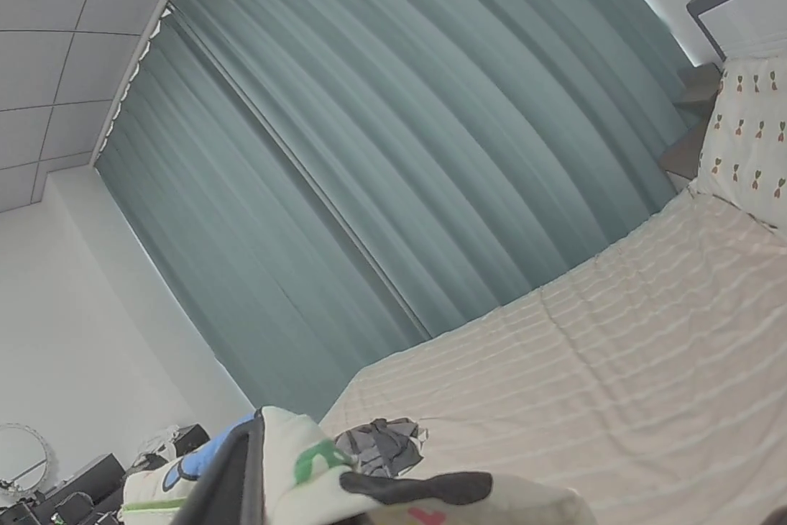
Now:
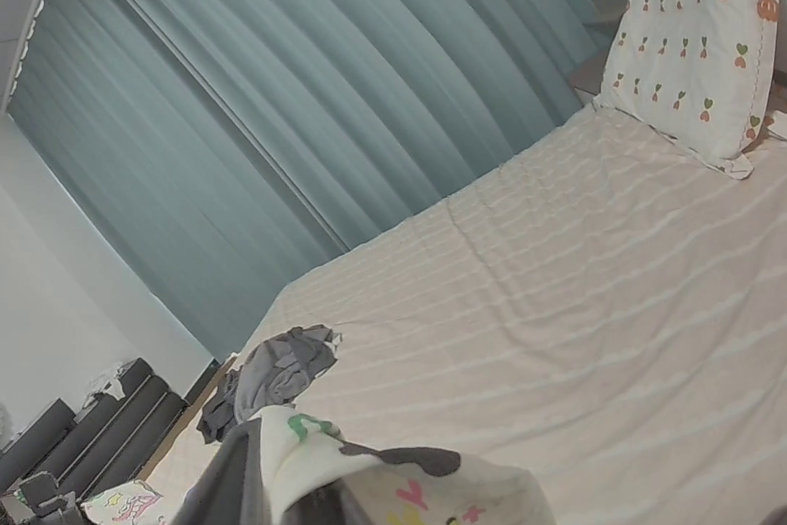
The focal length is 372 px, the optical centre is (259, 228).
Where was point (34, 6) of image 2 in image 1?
[129, 70]
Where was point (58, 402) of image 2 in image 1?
[109, 457]
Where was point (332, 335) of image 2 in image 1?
[418, 430]
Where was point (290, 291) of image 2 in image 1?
[366, 376]
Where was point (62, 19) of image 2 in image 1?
[156, 85]
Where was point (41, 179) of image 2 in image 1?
[121, 235]
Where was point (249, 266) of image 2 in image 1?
[323, 344]
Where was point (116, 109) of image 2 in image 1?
[203, 176]
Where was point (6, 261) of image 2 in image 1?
[77, 310]
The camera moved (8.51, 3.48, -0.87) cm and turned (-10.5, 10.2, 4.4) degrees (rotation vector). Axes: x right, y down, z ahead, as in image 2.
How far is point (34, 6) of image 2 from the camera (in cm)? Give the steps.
Match in image 1: (129, 70)
Lens distortion: too large to triangulate
Depth by eye ≈ 213.3 cm
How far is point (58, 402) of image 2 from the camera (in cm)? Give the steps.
Match in image 1: (109, 457)
Lens distortion: too large to triangulate
Depth by eye ≈ 214.8 cm
